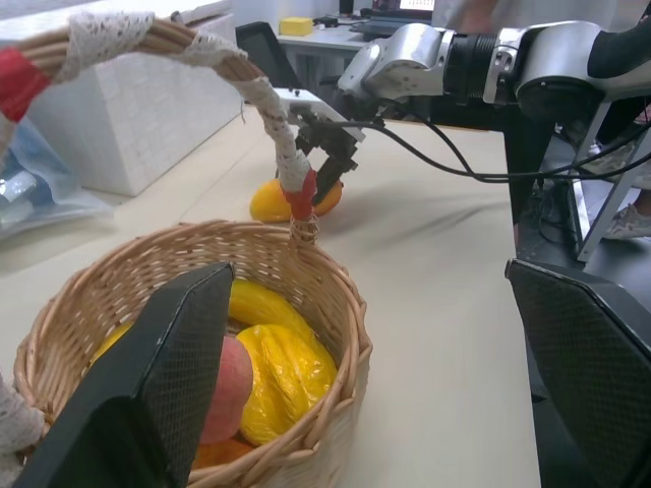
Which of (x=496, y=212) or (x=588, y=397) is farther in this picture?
(x=496, y=212)

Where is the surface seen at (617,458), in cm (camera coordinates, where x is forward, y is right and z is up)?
(6.4, 4.7, -3.4)

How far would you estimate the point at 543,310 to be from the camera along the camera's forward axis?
0.281 feet

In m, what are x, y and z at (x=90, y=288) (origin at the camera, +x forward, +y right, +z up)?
(0.267, -0.158, -0.029)

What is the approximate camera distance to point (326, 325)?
0.30m

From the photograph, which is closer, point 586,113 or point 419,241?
point 586,113

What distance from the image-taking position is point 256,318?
314mm

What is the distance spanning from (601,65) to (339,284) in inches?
10.49

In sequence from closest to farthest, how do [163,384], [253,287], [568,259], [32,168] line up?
[163,384] < [253,287] < [32,168] < [568,259]

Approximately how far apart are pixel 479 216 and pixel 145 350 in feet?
1.61

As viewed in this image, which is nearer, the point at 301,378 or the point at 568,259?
the point at 301,378

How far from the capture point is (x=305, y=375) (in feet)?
0.84

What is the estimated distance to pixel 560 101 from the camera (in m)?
0.32

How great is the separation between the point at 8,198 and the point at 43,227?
6.1 cm

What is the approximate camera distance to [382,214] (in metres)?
0.50

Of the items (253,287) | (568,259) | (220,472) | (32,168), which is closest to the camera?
(220,472)

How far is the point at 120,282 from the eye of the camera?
0.933 feet

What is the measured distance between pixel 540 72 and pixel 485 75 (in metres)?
0.05

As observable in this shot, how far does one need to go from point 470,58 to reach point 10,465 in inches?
16.25

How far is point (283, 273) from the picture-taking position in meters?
0.31

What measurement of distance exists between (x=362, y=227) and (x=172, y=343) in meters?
0.42

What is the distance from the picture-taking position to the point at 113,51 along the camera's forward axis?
0.14 metres

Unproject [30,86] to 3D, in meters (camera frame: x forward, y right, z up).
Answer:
(0.123, -0.092, 0.050)
